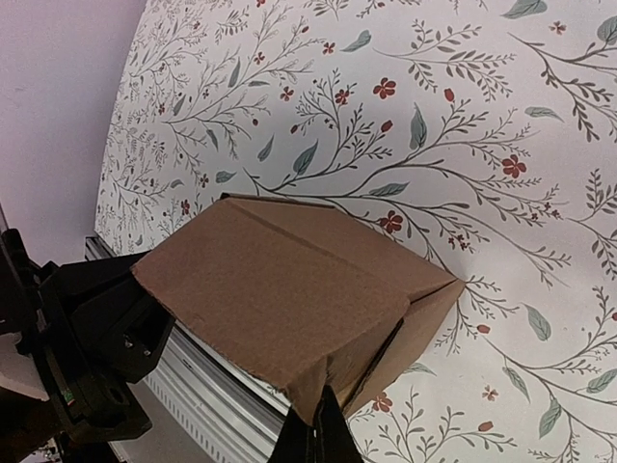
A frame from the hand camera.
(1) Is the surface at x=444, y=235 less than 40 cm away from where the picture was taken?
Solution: Yep.
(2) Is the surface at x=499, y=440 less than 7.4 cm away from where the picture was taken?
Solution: Nope.
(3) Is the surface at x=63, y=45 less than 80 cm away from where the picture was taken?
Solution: Yep.
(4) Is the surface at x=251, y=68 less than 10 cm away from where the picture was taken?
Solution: Nope.
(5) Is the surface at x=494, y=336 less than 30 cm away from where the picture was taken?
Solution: Yep.
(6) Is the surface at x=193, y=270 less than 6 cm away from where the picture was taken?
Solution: Nope.
